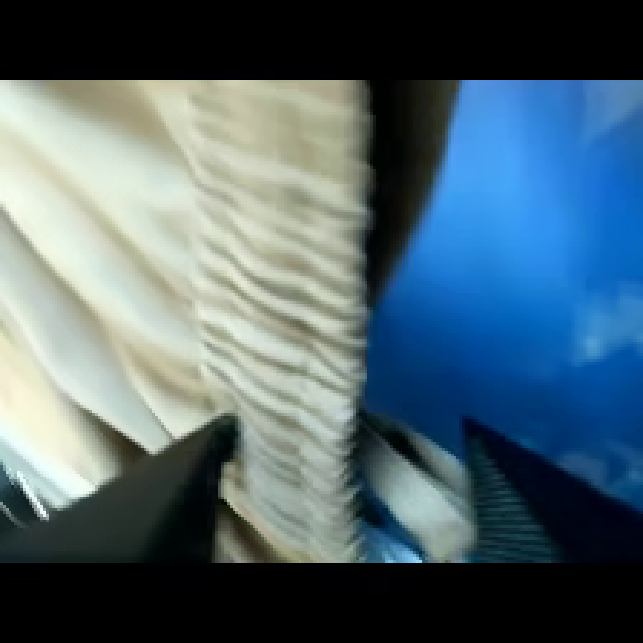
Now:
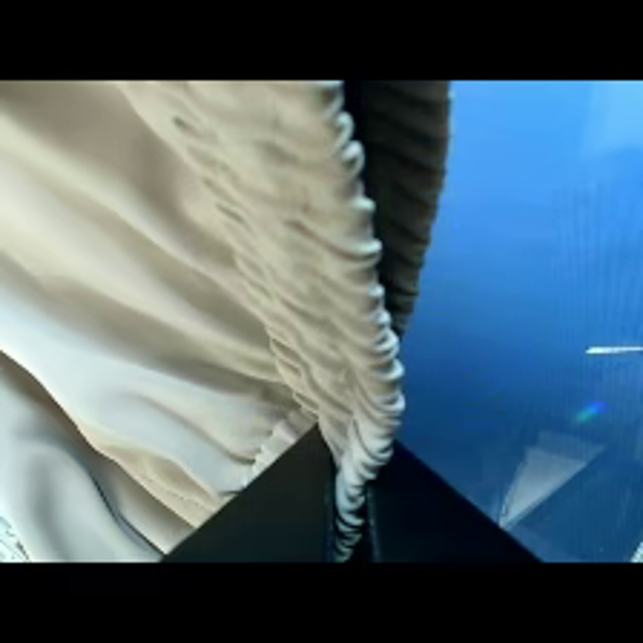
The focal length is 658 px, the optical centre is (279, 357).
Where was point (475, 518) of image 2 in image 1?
on the gripper
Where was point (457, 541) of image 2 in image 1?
on the gripper
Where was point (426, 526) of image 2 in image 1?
on the gripper
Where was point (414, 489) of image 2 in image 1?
on the gripper
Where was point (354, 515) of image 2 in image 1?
moved
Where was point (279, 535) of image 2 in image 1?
on the gripper
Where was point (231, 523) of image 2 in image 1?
on the gripper
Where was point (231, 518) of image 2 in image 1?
on the gripper
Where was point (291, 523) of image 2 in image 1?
on the gripper
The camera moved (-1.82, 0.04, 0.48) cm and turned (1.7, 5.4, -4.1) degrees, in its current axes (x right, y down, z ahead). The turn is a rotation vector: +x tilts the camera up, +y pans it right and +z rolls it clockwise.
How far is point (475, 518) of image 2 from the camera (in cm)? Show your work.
Same point in image 1: it moves with the camera, so can't triangulate
Depth by eye ≈ 11.1 cm
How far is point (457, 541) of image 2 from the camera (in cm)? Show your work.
Same point in image 1: it moves with the camera, so can't triangulate
Depth by eye ≈ 10.3 cm
